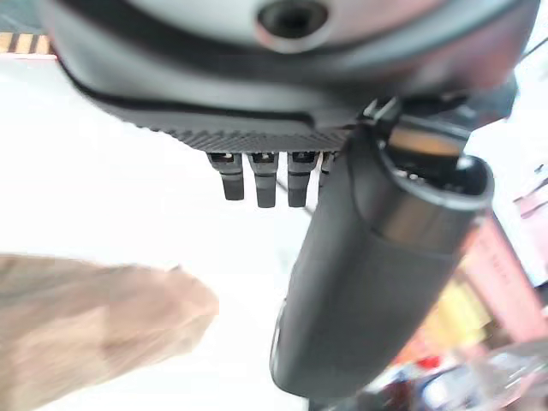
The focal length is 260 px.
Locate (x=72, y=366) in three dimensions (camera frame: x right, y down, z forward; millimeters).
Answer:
(-66, 46, 81)

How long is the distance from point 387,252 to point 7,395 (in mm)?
114

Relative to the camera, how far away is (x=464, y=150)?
6.1 cm

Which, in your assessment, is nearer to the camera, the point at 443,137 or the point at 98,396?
the point at 443,137

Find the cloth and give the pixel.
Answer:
(86, 325)

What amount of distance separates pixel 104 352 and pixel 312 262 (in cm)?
7.4

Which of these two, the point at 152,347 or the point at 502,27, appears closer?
the point at 502,27

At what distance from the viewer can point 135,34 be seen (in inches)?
1.67

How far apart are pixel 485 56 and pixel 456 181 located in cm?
2.6

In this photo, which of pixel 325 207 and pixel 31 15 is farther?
pixel 31 15

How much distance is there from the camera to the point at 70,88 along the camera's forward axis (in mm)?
190

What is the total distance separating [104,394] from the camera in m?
0.169

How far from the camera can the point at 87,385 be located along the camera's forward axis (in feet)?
0.286

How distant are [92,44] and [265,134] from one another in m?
0.038

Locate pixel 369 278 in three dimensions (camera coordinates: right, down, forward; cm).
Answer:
(2.1, 1.5, 6.6)

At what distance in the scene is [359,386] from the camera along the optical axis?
3.60 inches

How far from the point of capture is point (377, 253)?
2.41 inches

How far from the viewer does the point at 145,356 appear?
3.92 inches
